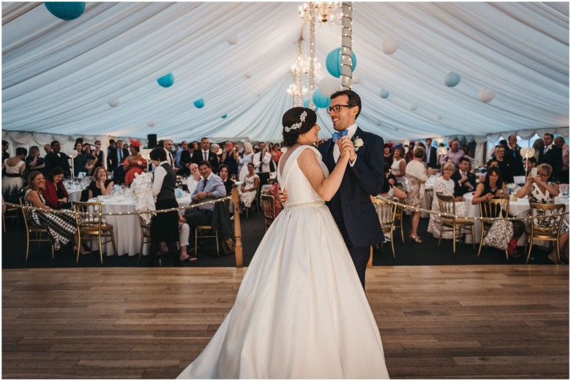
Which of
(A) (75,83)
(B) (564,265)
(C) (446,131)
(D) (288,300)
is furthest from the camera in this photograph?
(C) (446,131)

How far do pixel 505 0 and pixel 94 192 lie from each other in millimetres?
5648

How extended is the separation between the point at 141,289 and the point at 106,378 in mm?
1500

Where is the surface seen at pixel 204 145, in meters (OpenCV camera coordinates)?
(-1.73, -0.95, 9.12)

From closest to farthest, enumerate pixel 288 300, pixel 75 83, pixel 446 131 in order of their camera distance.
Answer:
pixel 288 300 → pixel 75 83 → pixel 446 131

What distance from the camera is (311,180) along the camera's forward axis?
6.84ft

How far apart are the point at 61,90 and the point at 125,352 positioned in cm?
554

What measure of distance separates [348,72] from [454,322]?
1.87 meters

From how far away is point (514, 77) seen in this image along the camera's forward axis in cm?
673

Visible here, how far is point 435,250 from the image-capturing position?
5.78m

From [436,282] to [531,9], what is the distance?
286cm

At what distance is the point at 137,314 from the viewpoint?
317 cm

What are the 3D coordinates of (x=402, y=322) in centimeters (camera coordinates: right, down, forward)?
(82, 92, 300)

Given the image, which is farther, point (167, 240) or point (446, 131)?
point (446, 131)

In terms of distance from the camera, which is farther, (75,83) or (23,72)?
(75,83)

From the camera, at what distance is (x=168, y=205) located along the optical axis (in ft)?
15.8

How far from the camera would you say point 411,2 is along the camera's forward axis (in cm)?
533

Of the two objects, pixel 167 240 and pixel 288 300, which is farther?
pixel 167 240

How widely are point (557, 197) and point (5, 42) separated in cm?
664

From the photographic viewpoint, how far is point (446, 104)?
10305 mm

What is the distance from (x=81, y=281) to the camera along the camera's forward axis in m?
4.01

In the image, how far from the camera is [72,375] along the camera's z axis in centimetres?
231

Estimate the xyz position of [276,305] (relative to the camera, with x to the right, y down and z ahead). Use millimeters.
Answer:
(-42, 528, 1964)
